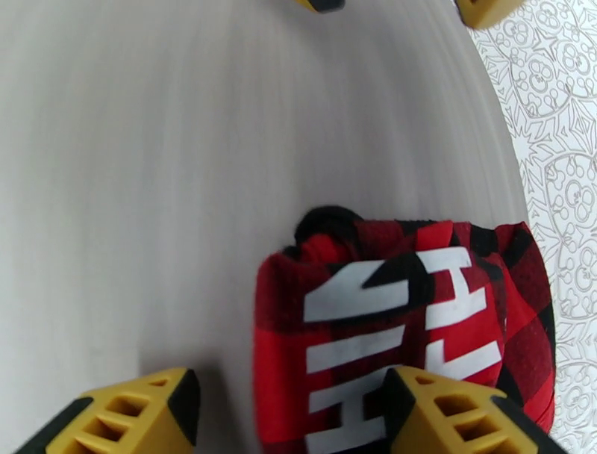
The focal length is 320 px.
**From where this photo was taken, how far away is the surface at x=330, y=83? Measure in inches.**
Around 6.3 inches

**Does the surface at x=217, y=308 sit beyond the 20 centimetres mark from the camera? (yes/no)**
No

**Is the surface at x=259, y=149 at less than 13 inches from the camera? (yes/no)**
Yes

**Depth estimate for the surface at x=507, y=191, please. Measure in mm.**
Around 256 millimetres

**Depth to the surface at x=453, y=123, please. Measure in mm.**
Around 220 millimetres

